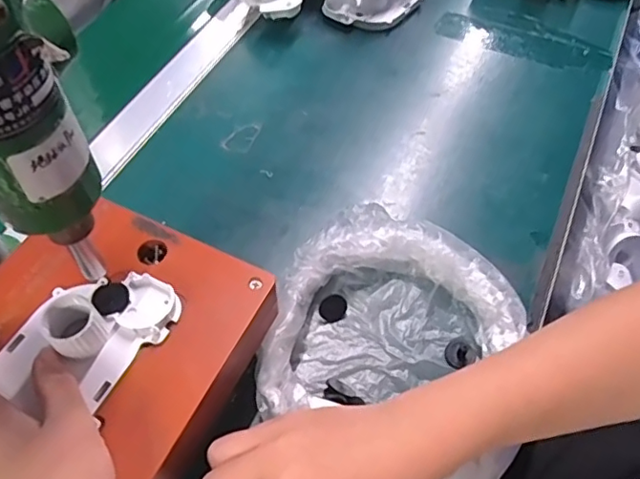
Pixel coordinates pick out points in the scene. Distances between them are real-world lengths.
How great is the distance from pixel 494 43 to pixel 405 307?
0.315m

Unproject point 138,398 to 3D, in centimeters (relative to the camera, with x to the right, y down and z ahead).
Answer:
(-9.6, 8.4, 29.7)

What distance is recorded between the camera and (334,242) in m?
0.395

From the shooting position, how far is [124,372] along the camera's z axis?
0.300 metres

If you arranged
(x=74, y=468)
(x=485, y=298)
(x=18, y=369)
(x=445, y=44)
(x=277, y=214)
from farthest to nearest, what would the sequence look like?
(x=445, y=44), (x=277, y=214), (x=485, y=298), (x=18, y=369), (x=74, y=468)

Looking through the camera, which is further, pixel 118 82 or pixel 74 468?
pixel 118 82

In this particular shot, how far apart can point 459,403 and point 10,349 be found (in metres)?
0.240

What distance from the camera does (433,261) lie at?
40.2 cm

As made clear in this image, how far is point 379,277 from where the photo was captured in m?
0.415

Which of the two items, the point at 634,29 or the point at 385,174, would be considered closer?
the point at 385,174

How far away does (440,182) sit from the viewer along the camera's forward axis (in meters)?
0.470

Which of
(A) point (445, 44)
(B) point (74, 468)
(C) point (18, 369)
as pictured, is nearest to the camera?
(B) point (74, 468)

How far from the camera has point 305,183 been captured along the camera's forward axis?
0.464 meters

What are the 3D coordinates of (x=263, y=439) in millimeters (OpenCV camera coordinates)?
(-29, 103, 291)

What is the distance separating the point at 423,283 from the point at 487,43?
294 mm

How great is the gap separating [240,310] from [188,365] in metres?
0.042

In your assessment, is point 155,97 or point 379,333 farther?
point 155,97

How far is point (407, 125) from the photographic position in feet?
1.646

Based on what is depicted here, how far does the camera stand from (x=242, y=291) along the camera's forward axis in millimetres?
332

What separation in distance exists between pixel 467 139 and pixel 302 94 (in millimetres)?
153

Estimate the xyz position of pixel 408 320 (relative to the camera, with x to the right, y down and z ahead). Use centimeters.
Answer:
(6.2, 5.7, 39.7)

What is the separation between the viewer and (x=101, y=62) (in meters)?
1.056

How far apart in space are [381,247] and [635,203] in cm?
42.9
